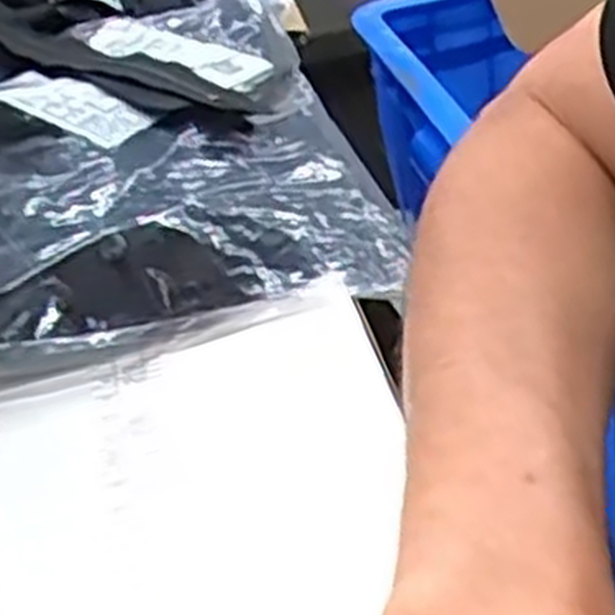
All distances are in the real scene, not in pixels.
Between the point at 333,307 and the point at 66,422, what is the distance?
0.09m

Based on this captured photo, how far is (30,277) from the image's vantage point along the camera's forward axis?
37.3 centimetres

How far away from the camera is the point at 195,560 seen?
1.342 ft

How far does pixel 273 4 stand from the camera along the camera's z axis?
1.882 feet

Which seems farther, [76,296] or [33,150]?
[33,150]

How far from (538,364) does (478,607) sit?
7.0 cm

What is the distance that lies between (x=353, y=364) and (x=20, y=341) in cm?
10.9

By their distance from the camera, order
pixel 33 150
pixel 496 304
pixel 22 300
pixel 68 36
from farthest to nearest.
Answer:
pixel 68 36, pixel 33 150, pixel 22 300, pixel 496 304

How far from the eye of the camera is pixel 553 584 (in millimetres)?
233

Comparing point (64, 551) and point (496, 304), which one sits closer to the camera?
point (496, 304)

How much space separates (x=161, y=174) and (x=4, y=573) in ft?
0.46

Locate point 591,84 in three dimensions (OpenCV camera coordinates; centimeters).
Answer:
(8.1, -6.4, 32.7)

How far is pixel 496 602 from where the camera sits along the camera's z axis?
0.23m

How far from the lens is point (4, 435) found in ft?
1.23

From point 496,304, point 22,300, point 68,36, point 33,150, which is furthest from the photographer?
point 68,36

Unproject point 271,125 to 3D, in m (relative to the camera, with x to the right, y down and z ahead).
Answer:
(-0.013, -0.068, 0.433)

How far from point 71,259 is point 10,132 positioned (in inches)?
3.03

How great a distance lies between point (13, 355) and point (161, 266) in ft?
0.17

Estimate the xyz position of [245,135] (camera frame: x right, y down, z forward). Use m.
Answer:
(-0.022, -0.062, 0.423)

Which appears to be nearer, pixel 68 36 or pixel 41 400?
pixel 41 400

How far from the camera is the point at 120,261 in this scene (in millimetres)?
382

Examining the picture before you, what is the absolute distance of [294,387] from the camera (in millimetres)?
400

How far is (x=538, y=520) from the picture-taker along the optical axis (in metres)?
0.25
